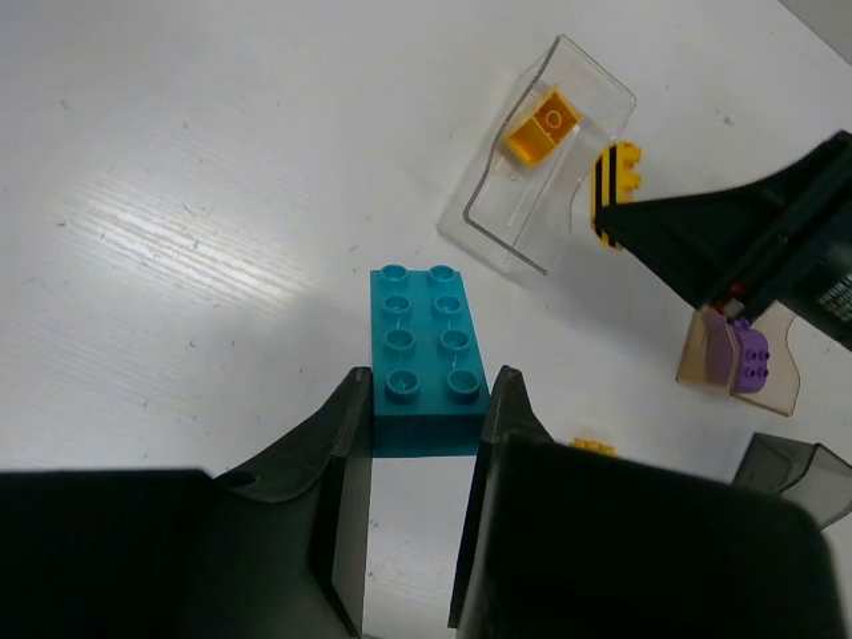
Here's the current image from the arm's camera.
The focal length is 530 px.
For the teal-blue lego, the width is 3.0 cm.
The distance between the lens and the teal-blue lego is 13.8 cm.
